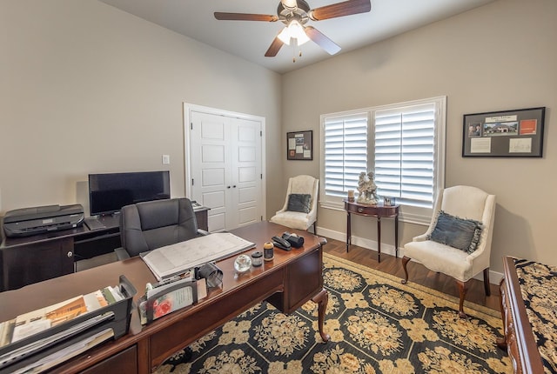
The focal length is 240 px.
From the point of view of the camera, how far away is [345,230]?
4043mm

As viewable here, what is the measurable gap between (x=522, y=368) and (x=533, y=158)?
2.46m

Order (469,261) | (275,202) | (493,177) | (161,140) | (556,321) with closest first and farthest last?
(556,321), (469,261), (493,177), (161,140), (275,202)

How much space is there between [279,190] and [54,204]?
11.0 feet

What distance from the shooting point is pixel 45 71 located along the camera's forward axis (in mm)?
2373

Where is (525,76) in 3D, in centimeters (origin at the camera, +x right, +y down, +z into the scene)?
(250, -111, 246)

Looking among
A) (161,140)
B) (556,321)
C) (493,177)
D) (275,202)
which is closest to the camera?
(556,321)

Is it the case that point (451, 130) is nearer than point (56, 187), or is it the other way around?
point (56, 187)

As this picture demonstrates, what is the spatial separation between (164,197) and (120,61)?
166 centimetres

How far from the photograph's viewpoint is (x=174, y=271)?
1.26 metres

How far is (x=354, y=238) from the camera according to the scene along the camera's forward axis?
387 centimetres

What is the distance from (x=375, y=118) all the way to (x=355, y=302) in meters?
2.49

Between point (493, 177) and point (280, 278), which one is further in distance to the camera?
point (493, 177)

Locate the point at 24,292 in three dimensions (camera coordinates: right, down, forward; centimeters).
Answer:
(-115, 48, 111)

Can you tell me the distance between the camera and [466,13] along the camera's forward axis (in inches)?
108

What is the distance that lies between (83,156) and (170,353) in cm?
254

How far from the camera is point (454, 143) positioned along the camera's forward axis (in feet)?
9.56

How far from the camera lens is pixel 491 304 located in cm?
231

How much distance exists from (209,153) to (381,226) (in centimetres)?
282

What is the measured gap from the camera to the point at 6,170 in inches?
87.8

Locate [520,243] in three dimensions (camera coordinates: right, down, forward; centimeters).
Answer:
(257, 60, 258)

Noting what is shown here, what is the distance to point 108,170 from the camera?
2801 millimetres

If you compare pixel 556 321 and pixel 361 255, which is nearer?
pixel 556 321
